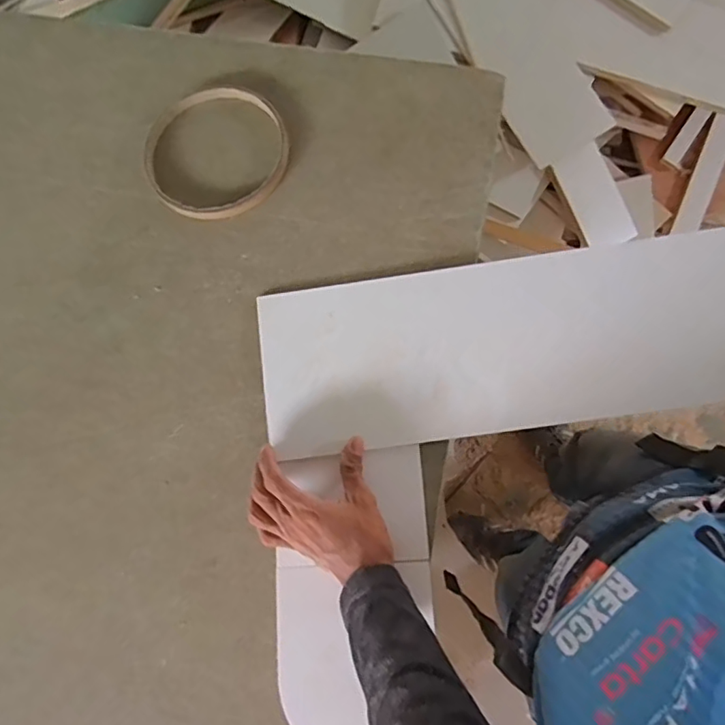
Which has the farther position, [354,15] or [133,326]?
[354,15]

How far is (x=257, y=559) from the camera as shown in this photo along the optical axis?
1.806 ft

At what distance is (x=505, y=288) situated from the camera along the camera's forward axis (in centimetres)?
56.9

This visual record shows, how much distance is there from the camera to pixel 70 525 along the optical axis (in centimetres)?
54.5

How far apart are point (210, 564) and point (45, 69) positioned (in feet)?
2.008

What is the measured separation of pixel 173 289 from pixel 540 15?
1.052 meters

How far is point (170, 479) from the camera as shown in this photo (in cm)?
56.1

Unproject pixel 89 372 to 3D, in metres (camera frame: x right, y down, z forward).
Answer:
(-0.291, 0.011, 0.581)

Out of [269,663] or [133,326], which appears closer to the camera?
[269,663]

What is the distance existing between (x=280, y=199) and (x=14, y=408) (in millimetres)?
362

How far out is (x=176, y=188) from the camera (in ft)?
2.019

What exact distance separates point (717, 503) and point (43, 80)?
32.23 inches

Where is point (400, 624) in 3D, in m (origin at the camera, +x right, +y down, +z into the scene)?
(0.031, 0.210, 0.436)

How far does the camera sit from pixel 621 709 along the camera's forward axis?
335 mm

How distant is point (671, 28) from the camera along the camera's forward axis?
1102mm

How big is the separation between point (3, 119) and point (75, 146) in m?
0.097

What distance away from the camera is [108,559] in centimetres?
54.2

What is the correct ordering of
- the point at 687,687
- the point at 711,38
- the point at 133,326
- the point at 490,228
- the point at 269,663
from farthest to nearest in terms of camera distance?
the point at 711,38, the point at 490,228, the point at 133,326, the point at 269,663, the point at 687,687

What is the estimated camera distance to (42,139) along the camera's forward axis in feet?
2.101

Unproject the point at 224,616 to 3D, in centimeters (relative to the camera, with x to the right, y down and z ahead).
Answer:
(-13.5, 25.0, 53.4)

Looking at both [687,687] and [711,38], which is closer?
[687,687]

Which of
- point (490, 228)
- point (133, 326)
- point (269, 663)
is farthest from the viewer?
point (490, 228)

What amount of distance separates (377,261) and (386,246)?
0.065ft
